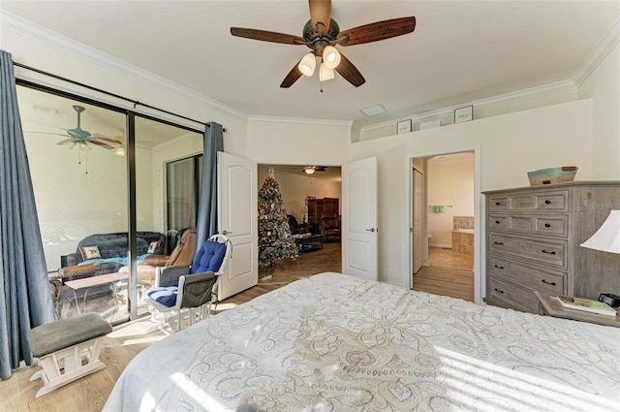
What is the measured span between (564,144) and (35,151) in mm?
5453

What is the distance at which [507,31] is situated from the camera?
2.07m

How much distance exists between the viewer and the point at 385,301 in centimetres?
153

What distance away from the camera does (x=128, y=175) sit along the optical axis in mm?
2705

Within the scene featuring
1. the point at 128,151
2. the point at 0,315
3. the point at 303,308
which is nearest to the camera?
the point at 303,308

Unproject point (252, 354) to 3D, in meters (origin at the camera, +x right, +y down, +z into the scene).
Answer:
(-0.24, 0.62, 1.00)

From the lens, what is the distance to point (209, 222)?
11.0 ft

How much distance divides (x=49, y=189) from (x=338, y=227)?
7575 millimetres

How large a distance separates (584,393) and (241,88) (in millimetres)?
3580

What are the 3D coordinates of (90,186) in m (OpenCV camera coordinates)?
(-2.34, -0.21, 2.53)

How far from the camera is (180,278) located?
7.12ft

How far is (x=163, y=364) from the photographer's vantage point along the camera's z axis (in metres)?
0.95

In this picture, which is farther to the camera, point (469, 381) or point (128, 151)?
point (128, 151)

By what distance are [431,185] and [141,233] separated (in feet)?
26.3

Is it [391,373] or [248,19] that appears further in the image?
[248,19]

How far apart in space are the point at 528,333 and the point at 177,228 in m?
3.68

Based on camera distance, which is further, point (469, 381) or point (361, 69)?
point (361, 69)

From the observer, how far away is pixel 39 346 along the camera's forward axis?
1.65m

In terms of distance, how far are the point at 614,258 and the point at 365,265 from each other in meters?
2.55

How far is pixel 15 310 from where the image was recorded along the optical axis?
187cm

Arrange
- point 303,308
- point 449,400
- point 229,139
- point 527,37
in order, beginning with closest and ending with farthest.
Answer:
point 449,400
point 303,308
point 527,37
point 229,139

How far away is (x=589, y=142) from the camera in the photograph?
262 cm

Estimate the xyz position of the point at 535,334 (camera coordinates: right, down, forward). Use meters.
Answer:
(1.06, 0.60, 1.11)
